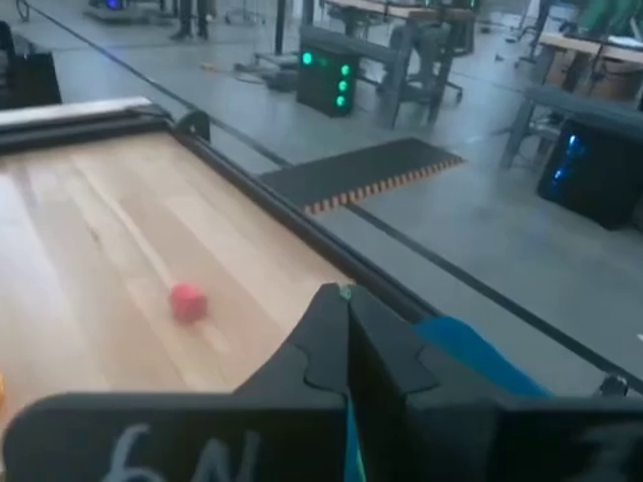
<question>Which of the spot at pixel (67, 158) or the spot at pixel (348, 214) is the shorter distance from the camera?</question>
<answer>the spot at pixel (67, 158)</answer>
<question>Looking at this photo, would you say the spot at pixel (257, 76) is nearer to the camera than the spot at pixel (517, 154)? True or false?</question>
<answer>false</answer>
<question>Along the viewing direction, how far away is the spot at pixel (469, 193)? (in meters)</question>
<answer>2.61 meters</answer>
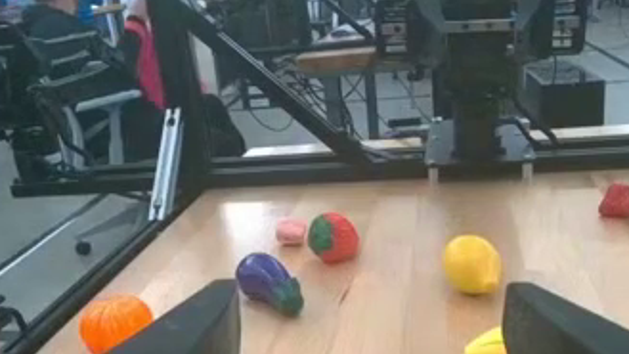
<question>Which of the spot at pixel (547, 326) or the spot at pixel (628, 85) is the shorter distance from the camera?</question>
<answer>the spot at pixel (547, 326)</answer>
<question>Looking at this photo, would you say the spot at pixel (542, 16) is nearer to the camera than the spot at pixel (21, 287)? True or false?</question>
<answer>true</answer>
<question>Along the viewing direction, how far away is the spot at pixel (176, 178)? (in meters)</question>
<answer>0.77 meters</answer>
